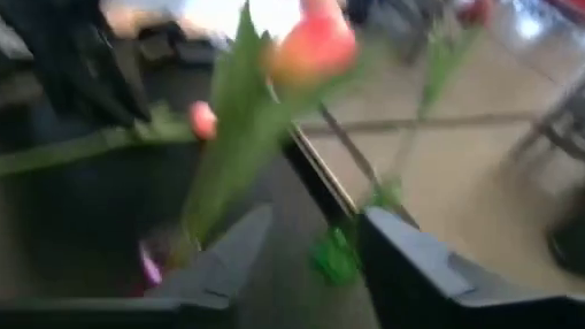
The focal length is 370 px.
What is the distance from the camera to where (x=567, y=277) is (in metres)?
1.89

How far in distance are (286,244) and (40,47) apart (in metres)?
0.30

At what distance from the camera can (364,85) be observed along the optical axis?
2.62 m

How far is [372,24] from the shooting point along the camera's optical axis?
350.5 cm

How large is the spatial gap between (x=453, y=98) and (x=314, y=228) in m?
2.87

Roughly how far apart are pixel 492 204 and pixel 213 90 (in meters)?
2.02

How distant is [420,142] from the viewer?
7.673 ft

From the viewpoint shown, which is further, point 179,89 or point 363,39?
point 363,39

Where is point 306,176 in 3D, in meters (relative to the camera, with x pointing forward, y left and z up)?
(0.508, -0.019, -0.016)

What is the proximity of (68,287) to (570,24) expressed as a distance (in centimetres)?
699.6

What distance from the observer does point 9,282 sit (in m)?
0.30

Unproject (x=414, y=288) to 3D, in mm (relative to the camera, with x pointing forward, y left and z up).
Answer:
(71, -23, -23)

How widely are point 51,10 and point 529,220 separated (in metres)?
2.44

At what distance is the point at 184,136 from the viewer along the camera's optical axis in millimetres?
484

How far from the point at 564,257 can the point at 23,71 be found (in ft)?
7.69

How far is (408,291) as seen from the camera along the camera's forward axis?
0.07 metres

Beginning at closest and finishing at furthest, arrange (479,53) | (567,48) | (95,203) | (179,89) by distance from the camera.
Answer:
1. (95,203)
2. (179,89)
3. (479,53)
4. (567,48)

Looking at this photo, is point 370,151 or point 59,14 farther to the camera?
point 370,151

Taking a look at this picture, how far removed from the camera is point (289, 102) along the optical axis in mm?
173

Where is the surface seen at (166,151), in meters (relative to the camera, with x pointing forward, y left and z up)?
(0.456, 0.155, 0.016)

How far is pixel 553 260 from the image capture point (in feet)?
6.37

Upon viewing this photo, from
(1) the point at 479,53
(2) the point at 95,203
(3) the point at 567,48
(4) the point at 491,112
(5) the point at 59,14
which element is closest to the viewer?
(5) the point at 59,14

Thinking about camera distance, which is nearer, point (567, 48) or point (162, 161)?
point (162, 161)
